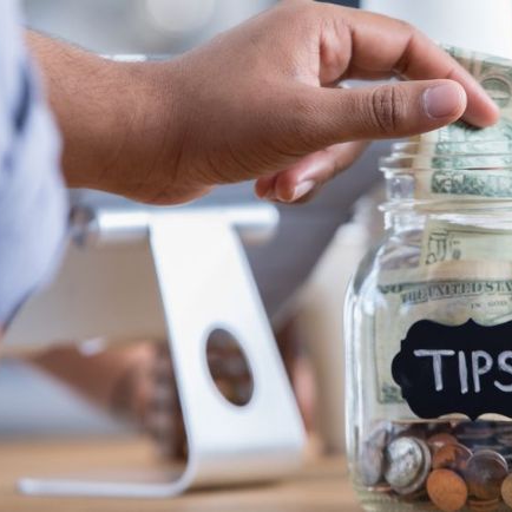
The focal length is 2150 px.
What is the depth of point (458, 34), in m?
1.225
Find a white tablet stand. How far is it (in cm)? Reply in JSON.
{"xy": [182, 312], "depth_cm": 120.5}
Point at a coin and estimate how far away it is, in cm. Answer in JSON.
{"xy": [407, 464], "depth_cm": 94.6}
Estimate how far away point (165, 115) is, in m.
1.015
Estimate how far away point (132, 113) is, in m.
1.020
